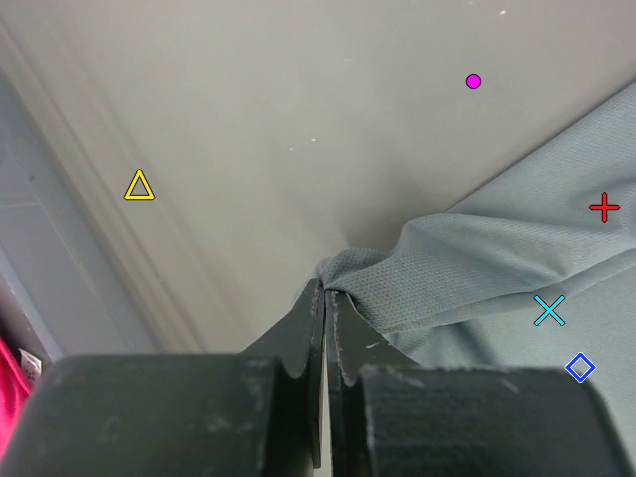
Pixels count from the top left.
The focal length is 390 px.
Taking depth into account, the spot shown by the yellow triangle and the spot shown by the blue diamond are eleven inches apart.
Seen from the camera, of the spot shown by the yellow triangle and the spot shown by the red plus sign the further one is the spot shown by the yellow triangle.
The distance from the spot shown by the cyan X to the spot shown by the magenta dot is five inches.
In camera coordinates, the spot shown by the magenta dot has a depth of seven inches.
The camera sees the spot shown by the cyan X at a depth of seven inches.
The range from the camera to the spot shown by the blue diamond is seven inches.
